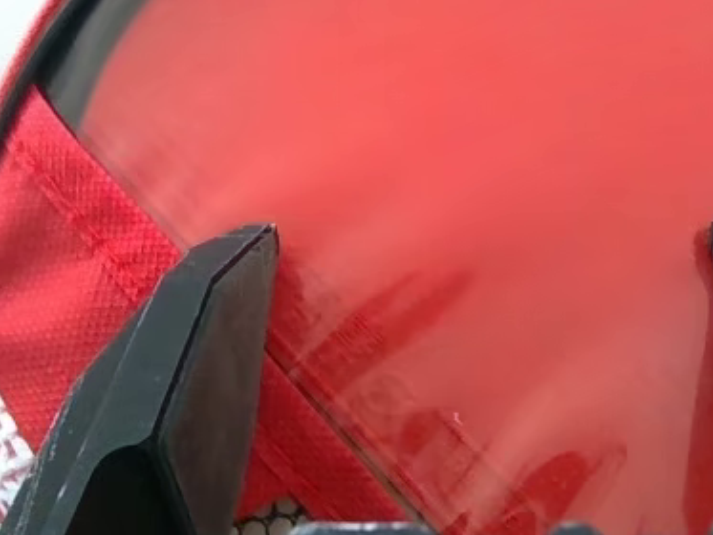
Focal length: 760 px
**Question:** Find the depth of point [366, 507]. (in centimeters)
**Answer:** 11.7 cm

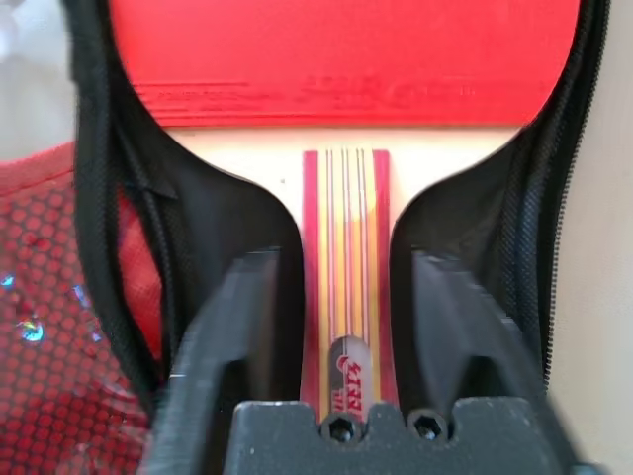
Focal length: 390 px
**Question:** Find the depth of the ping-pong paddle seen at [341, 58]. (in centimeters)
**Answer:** 10.4 cm

